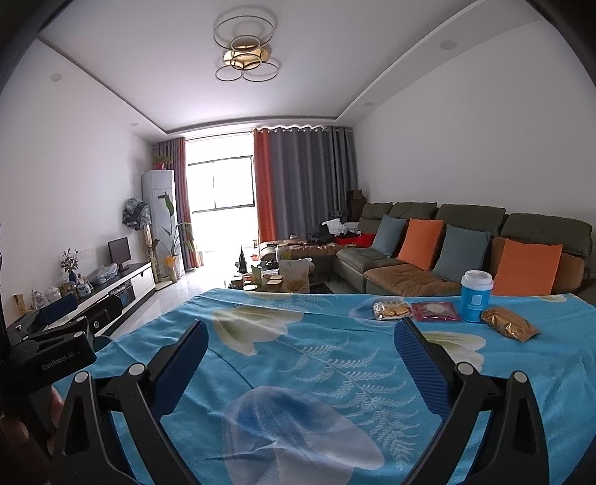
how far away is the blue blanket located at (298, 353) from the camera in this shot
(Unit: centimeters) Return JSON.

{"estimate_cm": 27.2}

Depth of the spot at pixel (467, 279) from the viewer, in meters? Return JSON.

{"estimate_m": 0.288}

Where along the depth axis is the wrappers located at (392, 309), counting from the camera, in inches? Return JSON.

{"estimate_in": 13.7}

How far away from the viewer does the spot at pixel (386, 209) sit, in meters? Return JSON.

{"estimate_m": 2.514}

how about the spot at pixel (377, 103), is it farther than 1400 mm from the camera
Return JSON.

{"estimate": true}

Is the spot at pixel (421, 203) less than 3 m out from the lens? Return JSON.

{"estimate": true}

